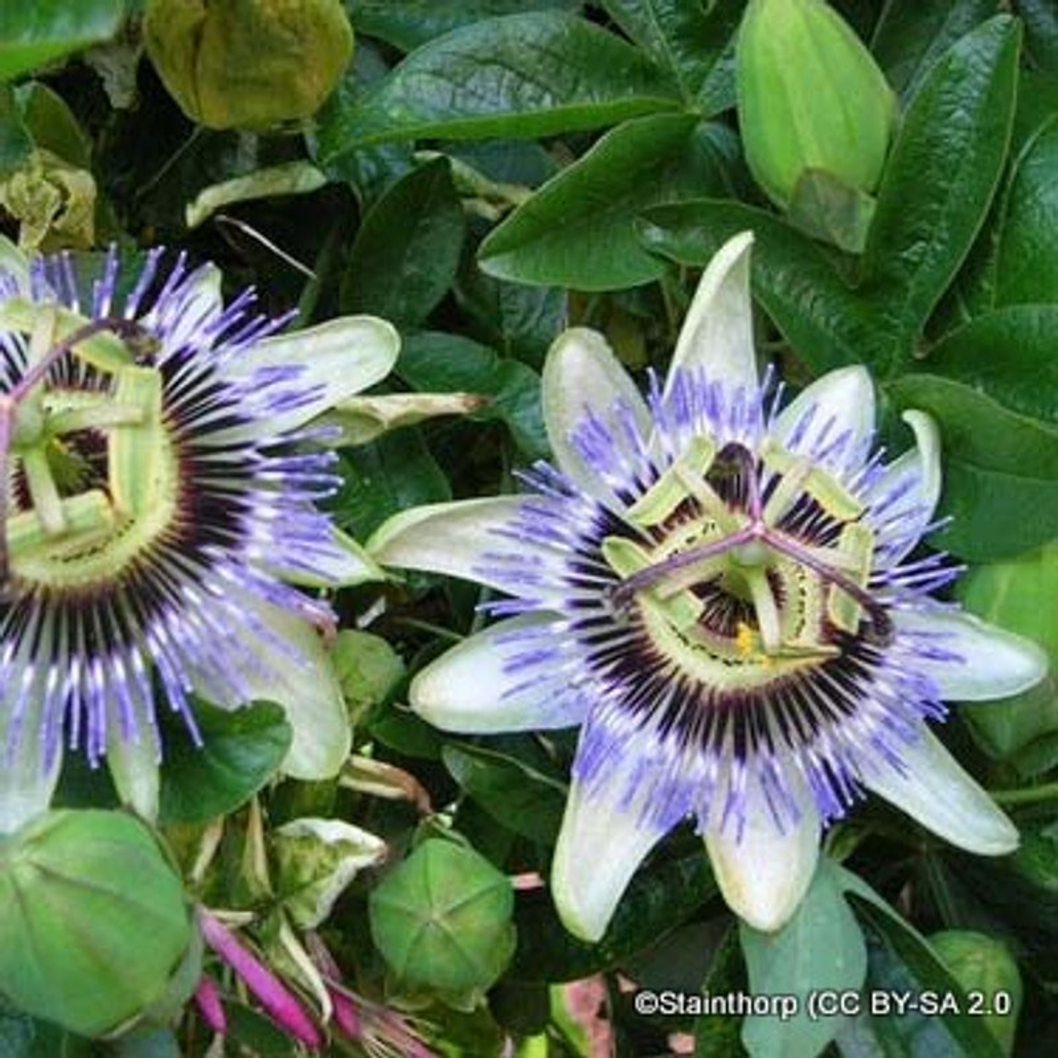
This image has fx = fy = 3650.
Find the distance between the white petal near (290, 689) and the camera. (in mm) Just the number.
442

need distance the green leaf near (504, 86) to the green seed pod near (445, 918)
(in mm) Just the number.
109

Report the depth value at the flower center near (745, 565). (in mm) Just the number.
445

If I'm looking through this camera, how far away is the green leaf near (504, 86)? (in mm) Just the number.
473

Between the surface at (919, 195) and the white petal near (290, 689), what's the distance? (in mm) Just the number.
103

